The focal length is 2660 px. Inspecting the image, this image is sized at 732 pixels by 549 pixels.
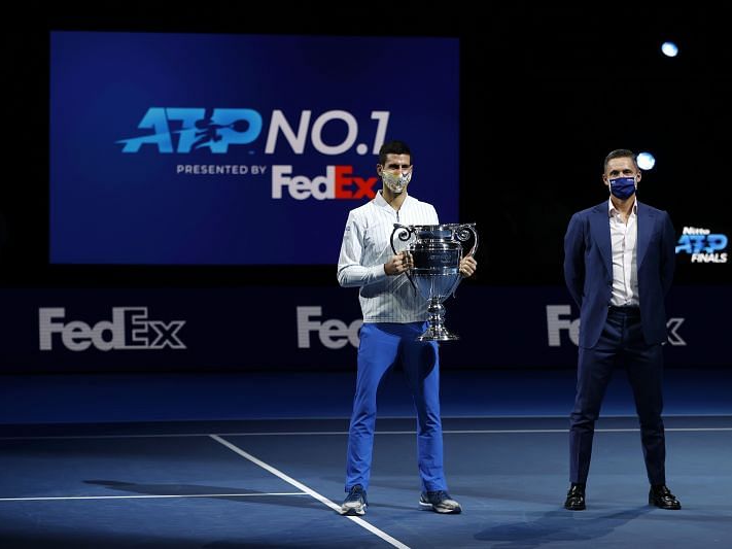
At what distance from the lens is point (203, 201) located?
114 feet

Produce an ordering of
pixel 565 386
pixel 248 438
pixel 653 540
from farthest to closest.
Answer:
pixel 565 386 > pixel 248 438 > pixel 653 540

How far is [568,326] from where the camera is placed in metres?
33.6

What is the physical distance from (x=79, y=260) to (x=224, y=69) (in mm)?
3094

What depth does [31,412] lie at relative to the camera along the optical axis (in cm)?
2599

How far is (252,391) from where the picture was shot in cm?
2956

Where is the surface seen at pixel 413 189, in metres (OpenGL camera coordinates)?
(0.62, 1.11, -34.56)

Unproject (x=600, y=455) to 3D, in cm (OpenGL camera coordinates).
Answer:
(180, -139, -2034)

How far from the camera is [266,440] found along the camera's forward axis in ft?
72.9

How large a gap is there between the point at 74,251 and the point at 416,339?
61.9 feet

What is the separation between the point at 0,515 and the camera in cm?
1560

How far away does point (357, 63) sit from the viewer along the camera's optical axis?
34.6 metres

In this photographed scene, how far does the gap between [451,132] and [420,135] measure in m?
0.41

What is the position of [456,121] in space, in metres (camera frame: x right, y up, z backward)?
(1.19, 2.02, -34.92)

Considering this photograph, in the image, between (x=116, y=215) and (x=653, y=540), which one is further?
(x=116, y=215)

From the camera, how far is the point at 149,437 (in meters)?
22.6

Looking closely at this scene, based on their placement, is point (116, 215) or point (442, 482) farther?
point (116, 215)

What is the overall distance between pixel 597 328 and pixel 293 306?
1709cm

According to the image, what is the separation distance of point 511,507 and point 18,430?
824 centimetres

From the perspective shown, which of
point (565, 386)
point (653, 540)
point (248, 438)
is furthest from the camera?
point (565, 386)

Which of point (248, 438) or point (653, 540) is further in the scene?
point (248, 438)

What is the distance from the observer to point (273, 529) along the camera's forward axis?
48.8 ft

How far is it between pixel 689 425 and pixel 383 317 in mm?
8699
